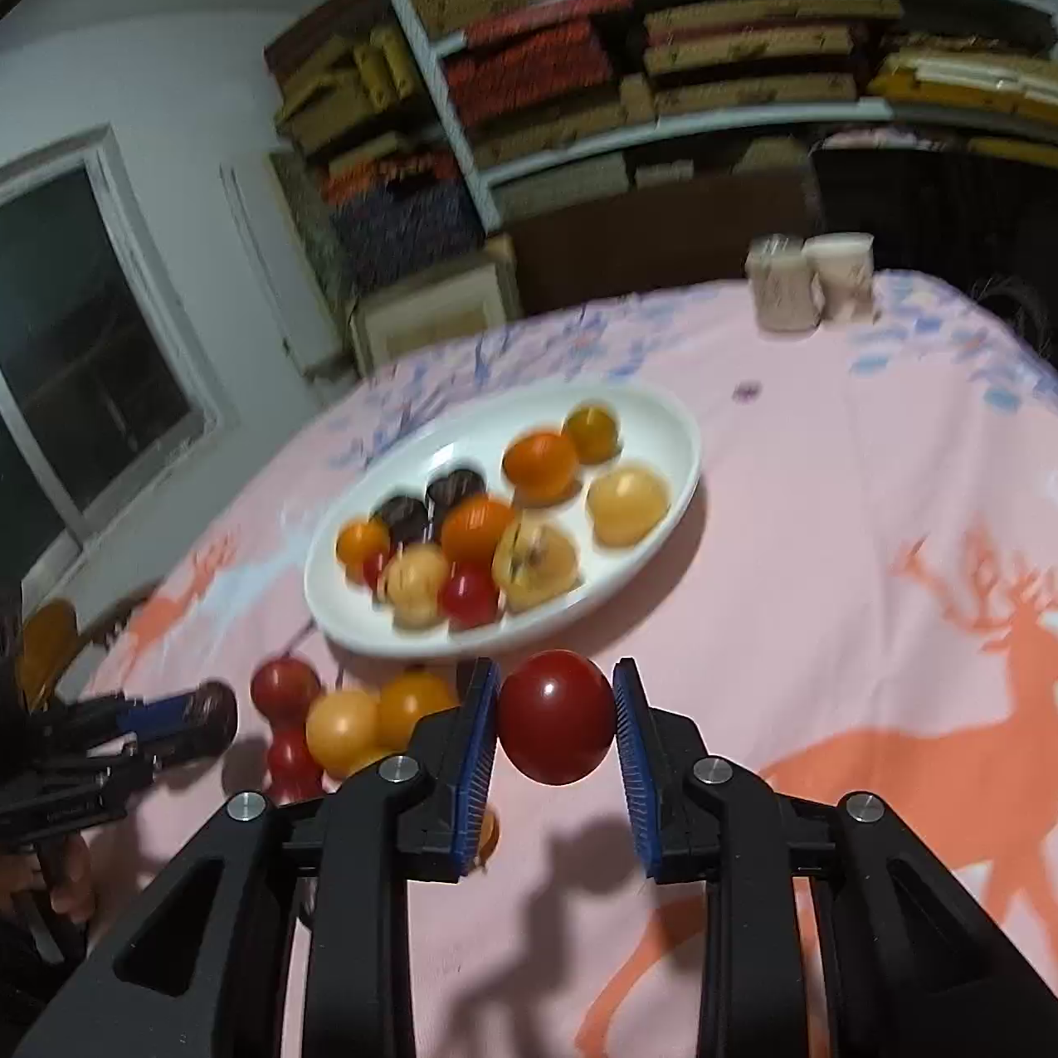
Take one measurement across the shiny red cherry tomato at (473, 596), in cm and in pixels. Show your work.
Real span ≈ 3.0 cm
Opposite edges: (438, 596), (499, 596)
Span in the image = 499 − 438 = 61 px
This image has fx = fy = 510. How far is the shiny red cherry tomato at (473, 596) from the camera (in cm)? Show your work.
Depth = focal length × real span ÷ span in the image = 510 × 3.0 ÷ 61 = 25.1 cm
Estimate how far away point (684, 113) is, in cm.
91.1
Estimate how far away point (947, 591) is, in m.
0.172
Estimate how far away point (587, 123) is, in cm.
99.5
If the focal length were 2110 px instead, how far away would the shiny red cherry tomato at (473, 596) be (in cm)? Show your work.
Depth = focal length × real span ÷ span in the image = 2110 × 3.0 ÷ 61 = 103.8 cm
